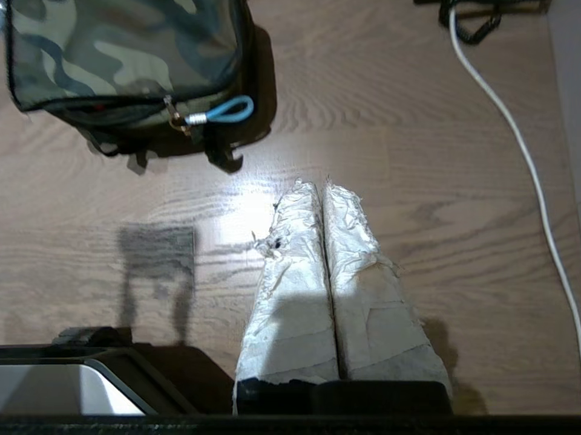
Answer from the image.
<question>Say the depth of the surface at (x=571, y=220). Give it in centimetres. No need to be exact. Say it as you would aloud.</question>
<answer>Fifty-nine centimetres</answer>
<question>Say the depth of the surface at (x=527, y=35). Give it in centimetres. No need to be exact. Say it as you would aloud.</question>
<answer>Sixty-three centimetres</answer>
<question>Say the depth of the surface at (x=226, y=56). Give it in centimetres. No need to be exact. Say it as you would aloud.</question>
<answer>Fifty centimetres</answer>
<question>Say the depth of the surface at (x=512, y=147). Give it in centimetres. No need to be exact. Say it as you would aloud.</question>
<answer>Sixty-one centimetres</answer>
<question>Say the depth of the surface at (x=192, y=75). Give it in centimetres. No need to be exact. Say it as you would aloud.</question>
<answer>Fifty centimetres</answer>
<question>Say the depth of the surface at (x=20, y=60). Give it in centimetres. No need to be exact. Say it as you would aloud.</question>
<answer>Fifty centimetres</answer>
